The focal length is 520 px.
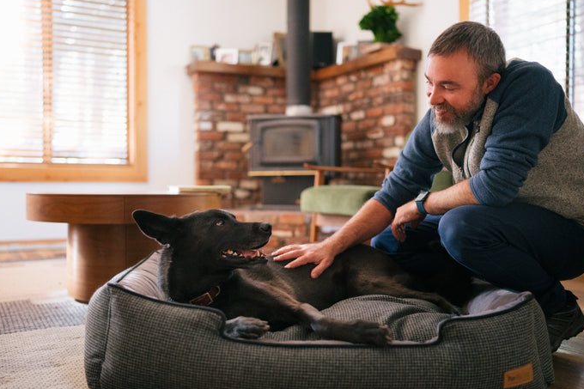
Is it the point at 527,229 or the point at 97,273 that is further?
the point at 97,273

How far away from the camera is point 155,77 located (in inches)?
222

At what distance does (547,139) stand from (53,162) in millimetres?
4892

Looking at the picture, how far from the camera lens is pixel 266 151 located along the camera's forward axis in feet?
17.3

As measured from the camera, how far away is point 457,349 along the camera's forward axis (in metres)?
1.32

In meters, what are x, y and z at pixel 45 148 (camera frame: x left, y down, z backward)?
(2.50, -0.47, -5.26)

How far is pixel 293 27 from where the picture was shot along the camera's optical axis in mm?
5388

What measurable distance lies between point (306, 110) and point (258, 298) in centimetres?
401

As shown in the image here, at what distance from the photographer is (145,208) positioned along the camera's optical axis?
8.10ft

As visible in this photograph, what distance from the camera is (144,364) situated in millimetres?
1341

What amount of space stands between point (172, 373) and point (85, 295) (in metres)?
1.51

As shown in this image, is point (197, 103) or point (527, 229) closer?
point (527, 229)

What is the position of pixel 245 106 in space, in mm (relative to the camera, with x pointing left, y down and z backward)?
(522, -984, -5811)

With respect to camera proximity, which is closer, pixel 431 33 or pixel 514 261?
pixel 514 261

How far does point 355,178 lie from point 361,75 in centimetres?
105

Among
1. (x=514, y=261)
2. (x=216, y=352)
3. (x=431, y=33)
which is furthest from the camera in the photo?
(x=431, y=33)

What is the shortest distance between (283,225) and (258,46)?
217 cm

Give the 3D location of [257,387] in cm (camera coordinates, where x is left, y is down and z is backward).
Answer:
(9, 47, -128)

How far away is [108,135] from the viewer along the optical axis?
5.55 meters

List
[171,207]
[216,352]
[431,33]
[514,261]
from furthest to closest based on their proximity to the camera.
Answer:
[431,33], [171,207], [514,261], [216,352]

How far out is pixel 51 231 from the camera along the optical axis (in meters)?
5.24

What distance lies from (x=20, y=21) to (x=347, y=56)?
10.8 feet

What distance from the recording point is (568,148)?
5.62 feet
